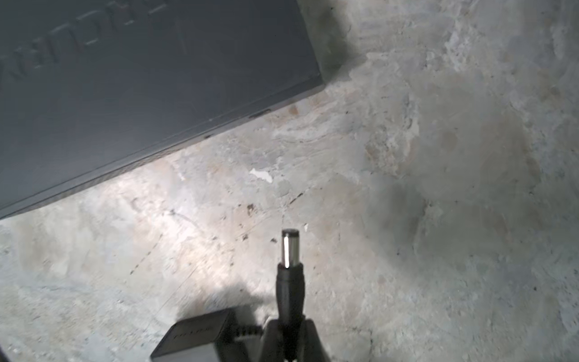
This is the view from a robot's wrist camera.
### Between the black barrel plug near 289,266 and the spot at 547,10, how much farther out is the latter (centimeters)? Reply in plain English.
3.3 centimetres farther.

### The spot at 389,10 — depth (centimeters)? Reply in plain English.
The spot at 389,10 sits about 12.9 centimetres away.

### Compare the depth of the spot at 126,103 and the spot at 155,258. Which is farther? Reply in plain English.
the spot at 155,258

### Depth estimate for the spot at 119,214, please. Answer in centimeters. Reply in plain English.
The camera is 15.9 centimetres from the spot at 119,214.

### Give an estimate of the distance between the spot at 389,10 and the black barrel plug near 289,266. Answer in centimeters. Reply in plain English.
11.0 centimetres

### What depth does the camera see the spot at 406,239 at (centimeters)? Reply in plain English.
Close to 14.6 centimetres.

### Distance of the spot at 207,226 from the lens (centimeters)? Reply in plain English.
Looks like 15.5 centimetres.

